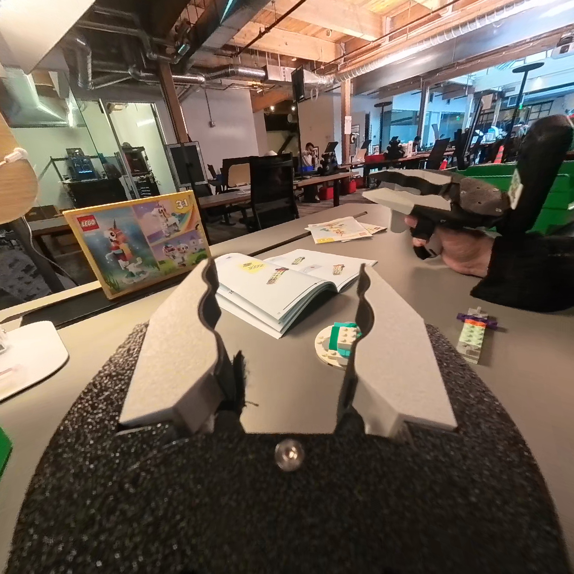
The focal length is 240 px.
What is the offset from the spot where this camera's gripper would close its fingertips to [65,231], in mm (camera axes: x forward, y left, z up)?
(1695, 1696, 410)

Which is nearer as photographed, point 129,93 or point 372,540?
point 372,540

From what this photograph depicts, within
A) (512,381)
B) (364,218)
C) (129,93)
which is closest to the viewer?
(512,381)

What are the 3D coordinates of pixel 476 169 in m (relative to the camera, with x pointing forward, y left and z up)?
(0.605, -0.477, 0.296)

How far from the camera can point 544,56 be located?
450.4cm

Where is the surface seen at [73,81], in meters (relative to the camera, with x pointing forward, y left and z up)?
(3.946, 3.491, 3.368)

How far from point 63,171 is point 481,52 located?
8.086 m

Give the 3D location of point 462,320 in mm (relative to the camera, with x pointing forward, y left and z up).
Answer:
(248, -181, -34)

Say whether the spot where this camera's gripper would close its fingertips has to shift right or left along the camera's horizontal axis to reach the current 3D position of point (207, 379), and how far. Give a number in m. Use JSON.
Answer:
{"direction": "left", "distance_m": 0.023}

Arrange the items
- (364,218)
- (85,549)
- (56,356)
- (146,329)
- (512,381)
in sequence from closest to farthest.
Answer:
(85,549), (146,329), (512,381), (56,356), (364,218)

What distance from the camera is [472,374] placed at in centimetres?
7.1

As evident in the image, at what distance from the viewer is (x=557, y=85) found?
454.2 cm

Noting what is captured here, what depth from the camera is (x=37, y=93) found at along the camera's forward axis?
13.904 ft

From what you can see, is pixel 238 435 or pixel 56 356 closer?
pixel 238 435

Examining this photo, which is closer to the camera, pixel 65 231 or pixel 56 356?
pixel 56 356

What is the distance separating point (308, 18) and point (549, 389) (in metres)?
6.110

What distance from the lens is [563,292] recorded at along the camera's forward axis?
244mm

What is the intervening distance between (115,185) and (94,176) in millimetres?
3116

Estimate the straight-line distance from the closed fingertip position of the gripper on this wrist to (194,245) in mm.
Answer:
372

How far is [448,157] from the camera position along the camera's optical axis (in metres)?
4.159

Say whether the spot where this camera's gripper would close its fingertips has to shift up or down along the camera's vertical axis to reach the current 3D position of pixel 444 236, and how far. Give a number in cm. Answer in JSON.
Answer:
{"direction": "up", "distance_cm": 5.0}

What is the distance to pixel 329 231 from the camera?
604mm

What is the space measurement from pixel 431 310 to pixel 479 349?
2.83 inches

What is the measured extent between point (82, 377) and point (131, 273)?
20.7cm

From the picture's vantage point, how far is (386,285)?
0.363 ft

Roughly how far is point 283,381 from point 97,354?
0.222 metres

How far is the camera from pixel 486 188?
29.8 cm
